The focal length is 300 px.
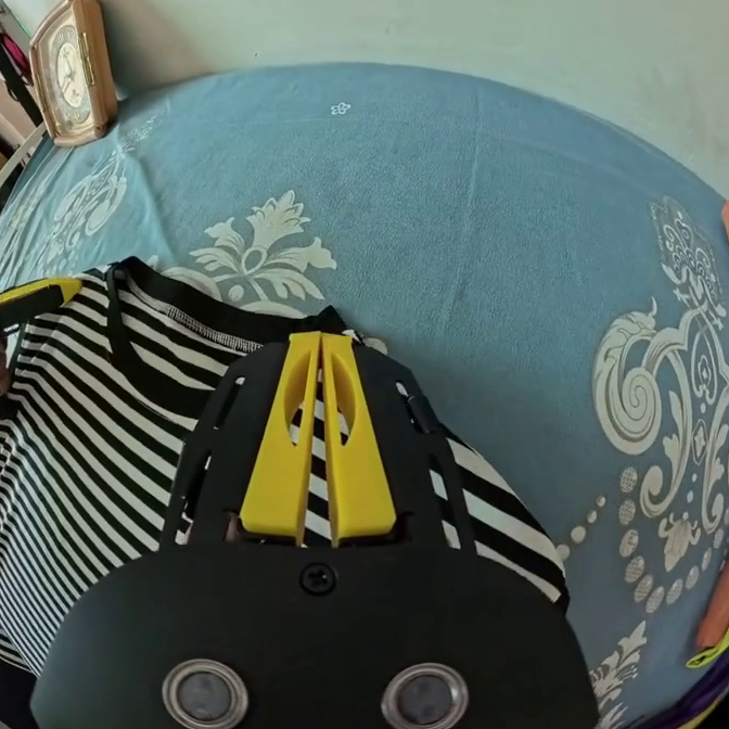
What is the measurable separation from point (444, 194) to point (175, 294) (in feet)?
0.706

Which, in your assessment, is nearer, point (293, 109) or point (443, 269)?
point (443, 269)

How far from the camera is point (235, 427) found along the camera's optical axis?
0.246ft

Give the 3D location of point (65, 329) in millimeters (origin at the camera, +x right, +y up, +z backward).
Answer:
(-306, 31, -213)

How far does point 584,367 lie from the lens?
0.164 metres

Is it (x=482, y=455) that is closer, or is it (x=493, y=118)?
(x=482, y=455)

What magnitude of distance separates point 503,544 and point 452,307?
0.445 feet

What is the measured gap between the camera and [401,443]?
0.079m

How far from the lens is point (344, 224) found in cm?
20.4

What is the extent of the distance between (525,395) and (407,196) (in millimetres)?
158

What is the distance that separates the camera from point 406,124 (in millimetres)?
226

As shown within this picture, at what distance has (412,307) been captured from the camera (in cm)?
18.4

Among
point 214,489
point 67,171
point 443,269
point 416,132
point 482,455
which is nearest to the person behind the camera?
point 214,489

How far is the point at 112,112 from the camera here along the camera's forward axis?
0.318m

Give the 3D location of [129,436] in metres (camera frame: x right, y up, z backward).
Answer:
(-0.170, -0.057, -0.177)

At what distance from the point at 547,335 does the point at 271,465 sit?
0.174 meters

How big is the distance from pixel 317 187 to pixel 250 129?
0.142 meters

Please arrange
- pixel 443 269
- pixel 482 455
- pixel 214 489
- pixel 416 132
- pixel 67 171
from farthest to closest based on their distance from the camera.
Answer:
pixel 67 171 > pixel 416 132 > pixel 443 269 > pixel 482 455 > pixel 214 489

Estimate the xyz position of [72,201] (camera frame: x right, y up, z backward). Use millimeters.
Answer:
(-452, 254, -285)

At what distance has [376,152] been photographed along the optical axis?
0.219m

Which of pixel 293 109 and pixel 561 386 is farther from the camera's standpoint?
pixel 293 109

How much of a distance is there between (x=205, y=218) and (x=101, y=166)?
336mm

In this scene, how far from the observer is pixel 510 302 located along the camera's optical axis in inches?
7.02
